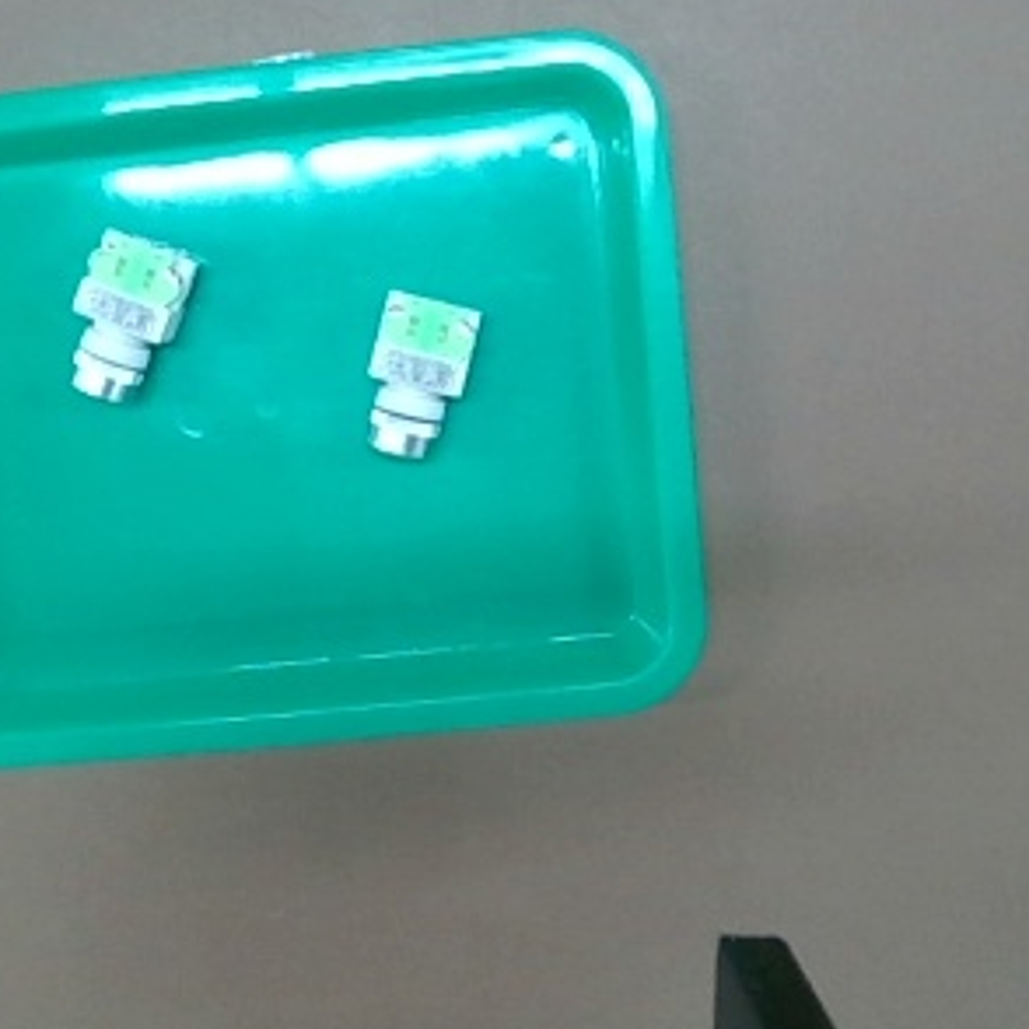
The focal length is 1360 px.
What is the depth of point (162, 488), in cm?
56.1
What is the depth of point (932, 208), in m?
0.54
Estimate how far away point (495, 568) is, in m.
0.56
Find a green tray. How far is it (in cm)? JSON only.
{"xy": [180, 568], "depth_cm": 56.5}
